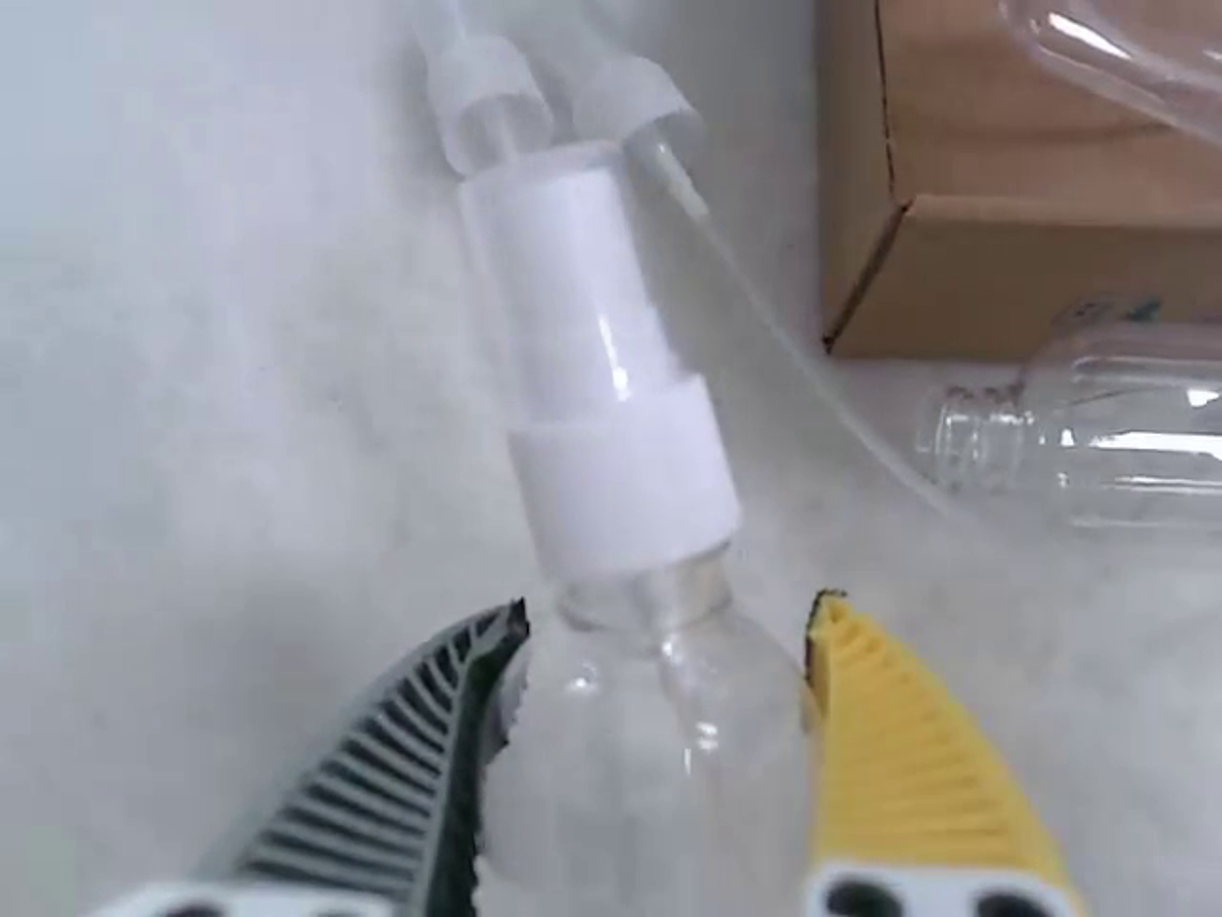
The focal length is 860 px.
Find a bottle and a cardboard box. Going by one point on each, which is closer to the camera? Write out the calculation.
Bottle: at (1104, 434), depth ~ 17.2 cm
Cardboard box: at (1007, 209), depth ~ 13.5 cm
Compare the depths: 13.5 < 17.2
Answer: cardboard box
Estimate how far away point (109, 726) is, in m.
0.165
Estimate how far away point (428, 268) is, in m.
0.190
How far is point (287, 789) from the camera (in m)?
0.108
